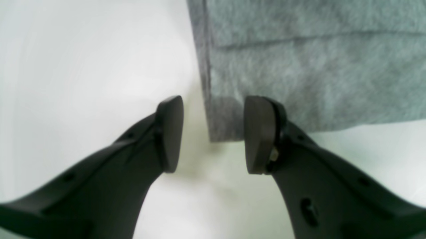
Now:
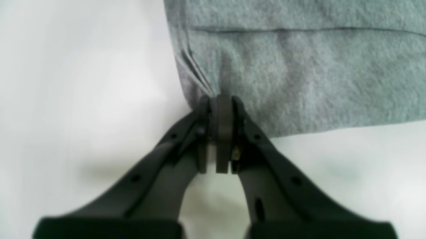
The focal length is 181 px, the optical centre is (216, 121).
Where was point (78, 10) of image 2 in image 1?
[124, 32]
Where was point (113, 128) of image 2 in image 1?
hidden
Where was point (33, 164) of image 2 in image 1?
hidden
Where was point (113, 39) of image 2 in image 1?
[154, 55]
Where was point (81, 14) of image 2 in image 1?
[127, 35]
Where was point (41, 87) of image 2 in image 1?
[99, 96]
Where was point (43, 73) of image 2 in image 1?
[99, 85]
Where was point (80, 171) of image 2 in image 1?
hidden
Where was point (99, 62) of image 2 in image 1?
[143, 74]
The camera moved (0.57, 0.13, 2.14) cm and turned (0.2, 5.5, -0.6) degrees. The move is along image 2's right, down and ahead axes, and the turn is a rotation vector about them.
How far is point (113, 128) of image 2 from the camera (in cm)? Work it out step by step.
Same point in image 1: hidden, so can't triangulate
Depth by eye ≈ 11.5 cm
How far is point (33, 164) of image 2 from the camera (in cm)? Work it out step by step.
Same point in image 1: hidden, so can't triangulate
Depth by eye ≈ 11.3 cm
